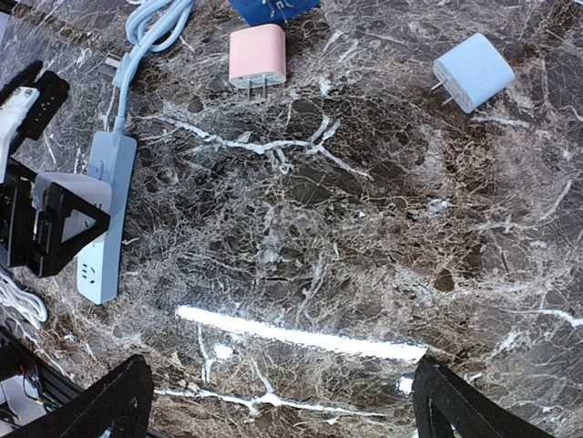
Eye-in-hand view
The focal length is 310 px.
need the TCP aimed at the pink plug near (258, 47), camera frame up or down?
=> Up
Operator question: is the adapter near (472, 70) to the gripper's left in this view?
=> No
How far is the adapter near (472, 70) from where the picture was taken?
=> 163 mm
In which lateral direction, left or right, does the pink plug near (258, 47) sit relative to the gripper?
=> Left
camera view, up or down, to get the fingers pointed at the adapter near (472, 70)
=> Up
How far in front of the tool tip does the pink plug near (258, 47) sit along the approach axis, ignoring sideways offset?
=> 180 mm
